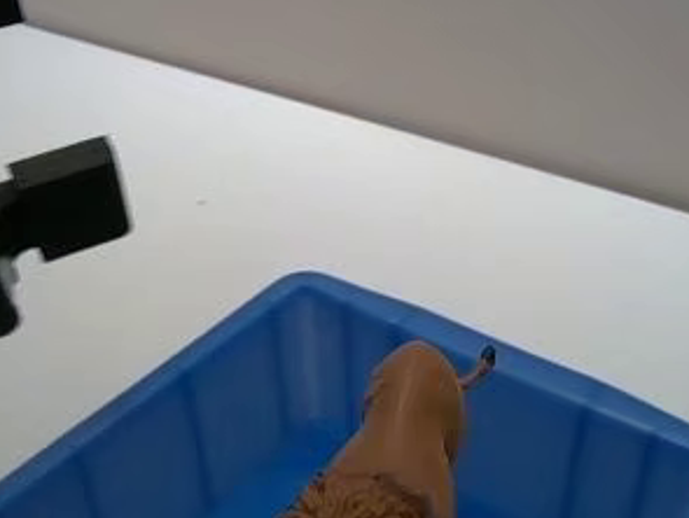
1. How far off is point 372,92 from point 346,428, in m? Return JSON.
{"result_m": 0.297}
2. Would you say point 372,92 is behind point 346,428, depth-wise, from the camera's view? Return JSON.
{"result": true}
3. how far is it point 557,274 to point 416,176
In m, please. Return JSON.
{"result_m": 0.118}
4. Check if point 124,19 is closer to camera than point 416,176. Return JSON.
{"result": false}
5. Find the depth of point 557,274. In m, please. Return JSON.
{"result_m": 0.465}
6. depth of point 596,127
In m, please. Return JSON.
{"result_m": 0.527}
